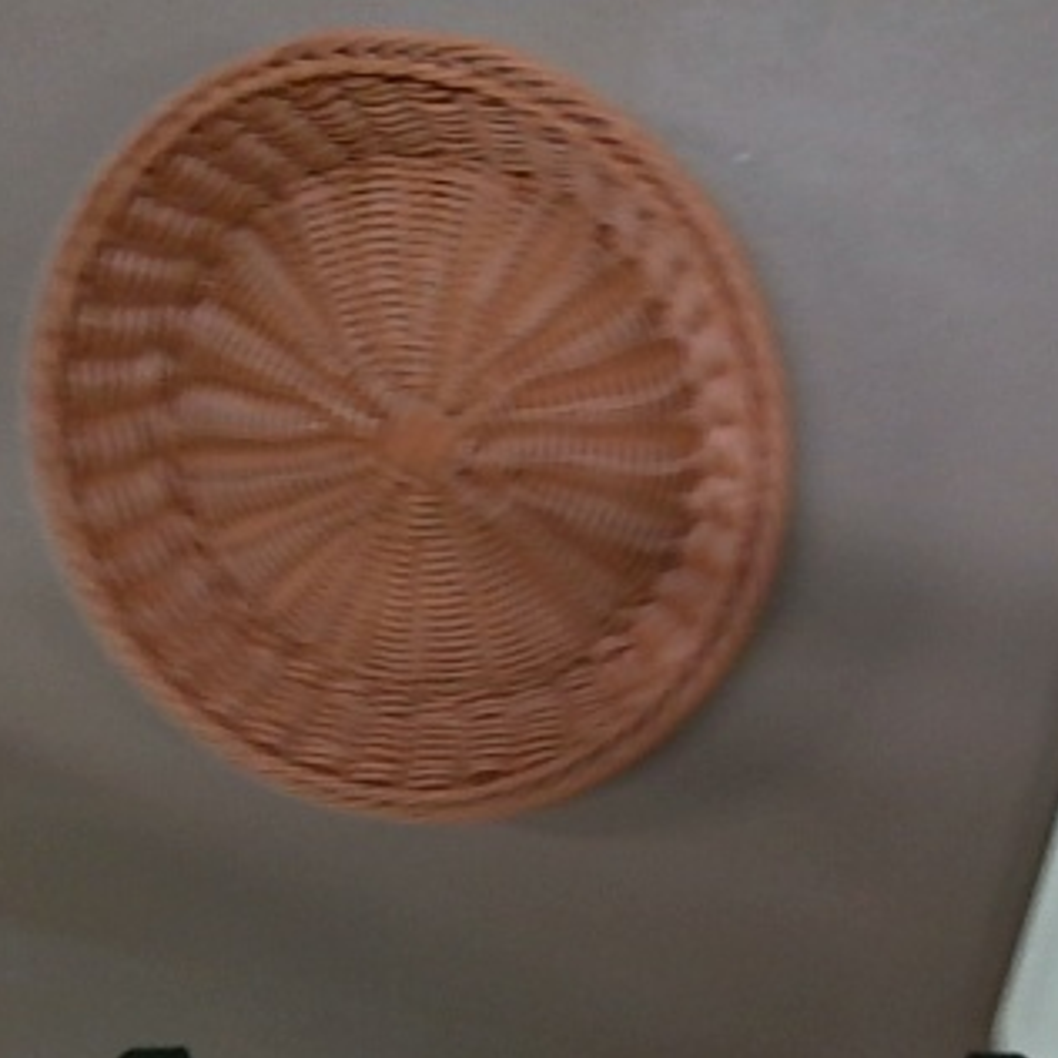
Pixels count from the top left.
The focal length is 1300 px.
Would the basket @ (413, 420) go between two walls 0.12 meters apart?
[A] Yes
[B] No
B
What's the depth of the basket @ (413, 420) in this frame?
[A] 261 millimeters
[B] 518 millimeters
B
